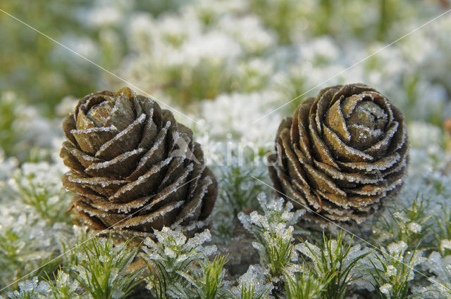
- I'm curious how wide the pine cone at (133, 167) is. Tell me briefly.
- Something like 2.4 cm.
